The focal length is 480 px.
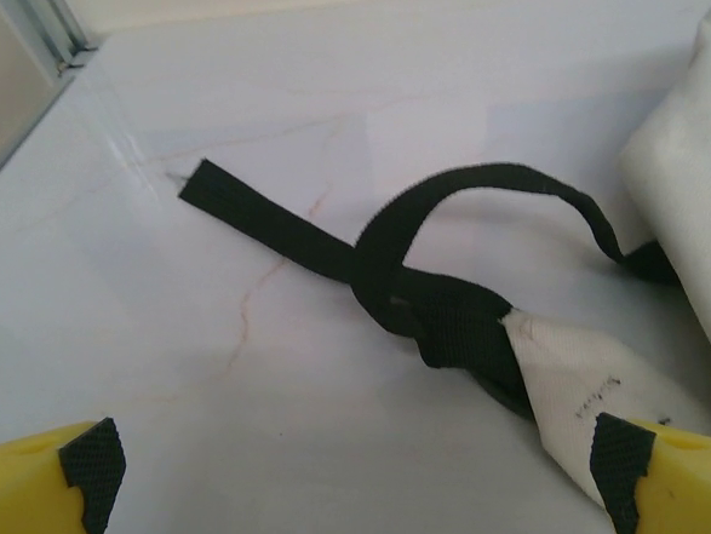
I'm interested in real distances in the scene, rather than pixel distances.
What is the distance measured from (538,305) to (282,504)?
0.111 metres

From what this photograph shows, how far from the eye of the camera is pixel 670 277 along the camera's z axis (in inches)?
6.80

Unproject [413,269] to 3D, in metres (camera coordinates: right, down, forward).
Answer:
(0.023, 0.001, 0.188)

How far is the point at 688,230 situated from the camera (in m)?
0.145

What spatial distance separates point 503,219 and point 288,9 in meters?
0.291

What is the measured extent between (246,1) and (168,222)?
26.1 cm

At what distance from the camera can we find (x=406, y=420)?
0.156m

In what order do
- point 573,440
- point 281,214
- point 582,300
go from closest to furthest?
point 573,440 < point 582,300 < point 281,214

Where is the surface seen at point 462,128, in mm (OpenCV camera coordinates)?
(56, -72, 251)

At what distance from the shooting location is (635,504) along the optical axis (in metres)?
0.081

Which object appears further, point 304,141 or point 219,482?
point 304,141

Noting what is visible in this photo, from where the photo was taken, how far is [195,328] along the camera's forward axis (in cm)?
19.1

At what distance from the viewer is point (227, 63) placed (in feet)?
1.103

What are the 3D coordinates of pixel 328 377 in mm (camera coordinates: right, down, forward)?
(-10, 39, 170)

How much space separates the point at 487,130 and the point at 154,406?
0.202 meters

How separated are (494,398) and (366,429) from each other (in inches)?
1.70

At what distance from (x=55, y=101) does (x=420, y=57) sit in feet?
0.885

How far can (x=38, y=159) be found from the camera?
0.290m

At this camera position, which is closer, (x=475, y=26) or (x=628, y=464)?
(x=628, y=464)

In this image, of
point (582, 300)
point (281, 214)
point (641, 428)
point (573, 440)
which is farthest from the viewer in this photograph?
point (281, 214)

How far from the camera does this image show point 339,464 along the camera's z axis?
15.0 cm

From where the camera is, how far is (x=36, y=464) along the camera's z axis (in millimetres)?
72

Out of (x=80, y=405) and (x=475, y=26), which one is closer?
(x=80, y=405)
